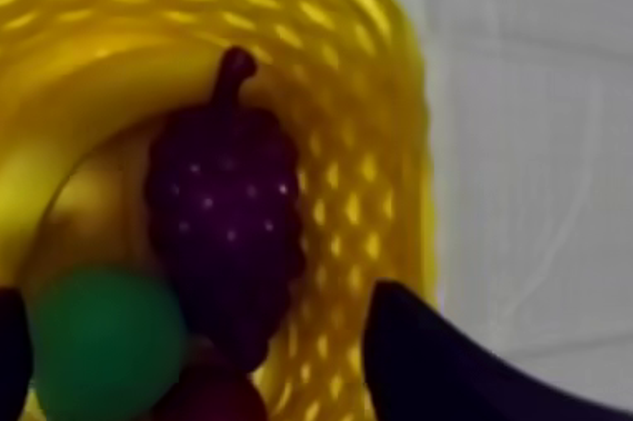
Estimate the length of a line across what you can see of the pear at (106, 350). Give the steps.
Physical size ≈ 5.6 cm
Edge pixels: (75, 271), (133, 416)
Size in pixels = √((133 − 75)² + (416 − 271)²) = 156 px
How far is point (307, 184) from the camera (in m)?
0.241
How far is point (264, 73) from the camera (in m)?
0.241
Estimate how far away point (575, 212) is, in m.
0.316
